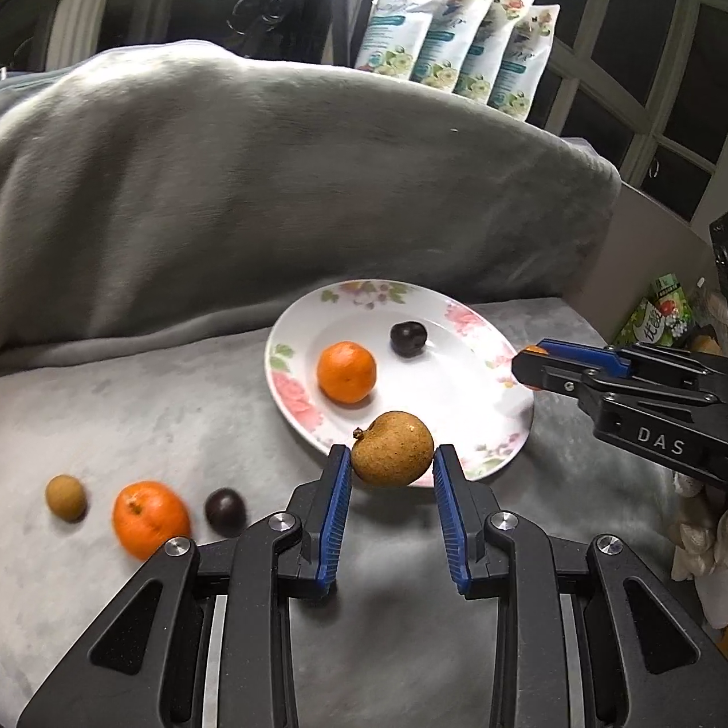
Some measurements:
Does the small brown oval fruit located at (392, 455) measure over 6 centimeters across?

No.

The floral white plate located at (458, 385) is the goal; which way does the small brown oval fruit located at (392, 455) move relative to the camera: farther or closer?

Farther.

